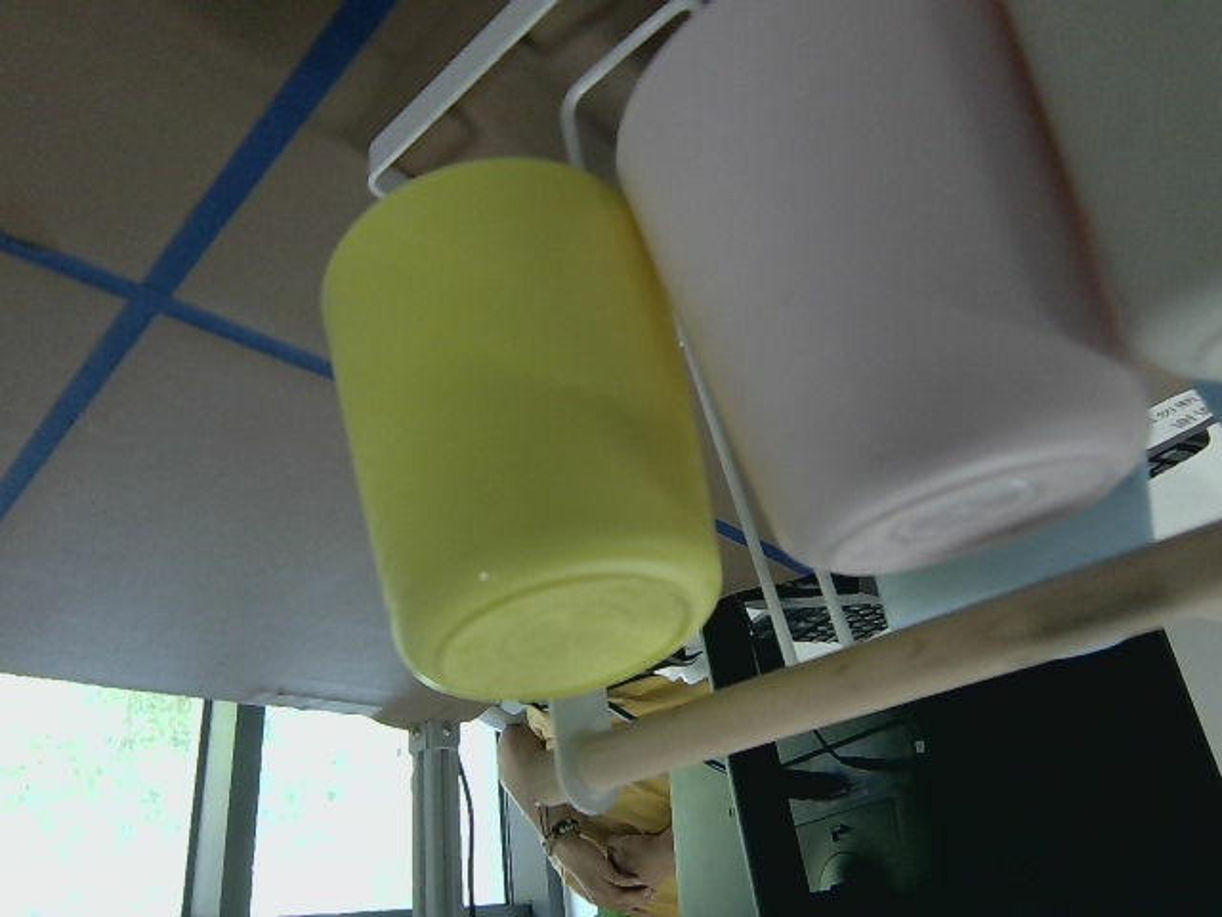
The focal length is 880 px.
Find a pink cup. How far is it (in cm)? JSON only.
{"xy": [858, 268], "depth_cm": 11.8}
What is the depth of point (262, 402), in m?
0.352
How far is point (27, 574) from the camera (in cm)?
45.2
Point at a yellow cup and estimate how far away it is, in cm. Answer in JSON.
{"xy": [518, 423], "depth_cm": 14.1}
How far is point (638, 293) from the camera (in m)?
0.158
